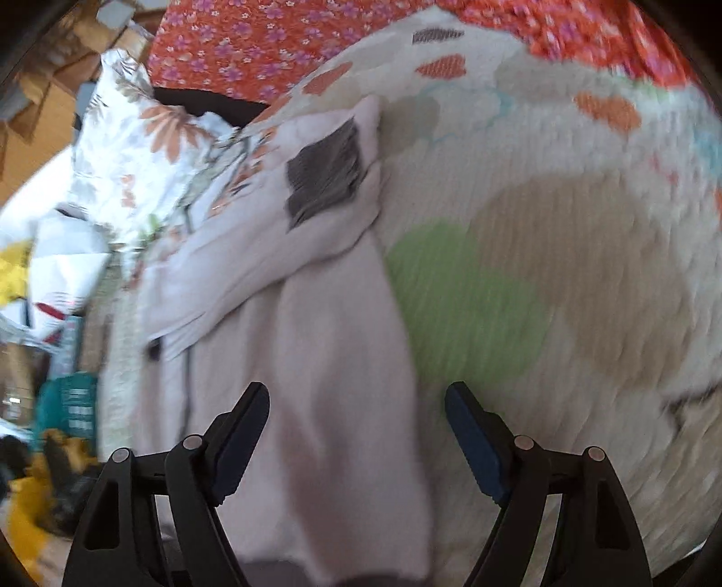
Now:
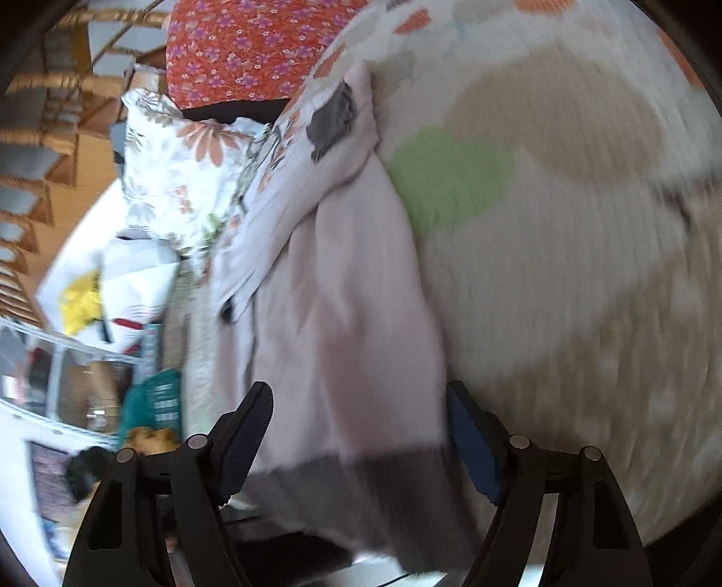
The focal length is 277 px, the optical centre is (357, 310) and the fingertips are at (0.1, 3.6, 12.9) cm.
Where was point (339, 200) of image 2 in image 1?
[315, 279]
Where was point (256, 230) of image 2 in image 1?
[201, 268]
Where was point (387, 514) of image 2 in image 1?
out of view
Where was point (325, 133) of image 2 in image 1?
[313, 184]
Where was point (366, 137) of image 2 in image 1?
[367, 210]
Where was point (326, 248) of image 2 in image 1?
[292, 342]
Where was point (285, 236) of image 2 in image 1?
[238, 301]
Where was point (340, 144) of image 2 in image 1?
[333, 211]
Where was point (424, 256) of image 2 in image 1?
[424, 403]
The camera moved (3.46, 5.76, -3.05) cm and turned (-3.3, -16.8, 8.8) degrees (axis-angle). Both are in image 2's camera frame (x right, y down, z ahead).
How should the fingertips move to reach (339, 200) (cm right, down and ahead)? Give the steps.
Same point in image 1: (315, 279)
Lens distortion: too large to triangulate
Estimated depth ≈ 19.7 cm
Right of the camera ≈ -1.3 cm
Down from the camera ≈ -8.3 cm
Offset = (right, down, depth) - fingertips = (-1.3, -8.3, 19.7) - (0.1, 3.6, 12.9) = (-1.4, -11.9, 6.8) cm
Between the fingers? no
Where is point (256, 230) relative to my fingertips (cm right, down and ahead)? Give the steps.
Same point in image 1: (201, 268)
Lens distortion: too large to triangulate
Estimated depth ≈ 30.8 cm
Right of the camera ≈ -12.0 cm
Down from the camera ≈ -9.5 cm
Offset = (right, down, depth) - fingertips = (-12.0, -9.5, 30.8) - (0.1, 3.6, 12.9) = (-12.1, -13.1, 17.9) cm
Between the fingers? no
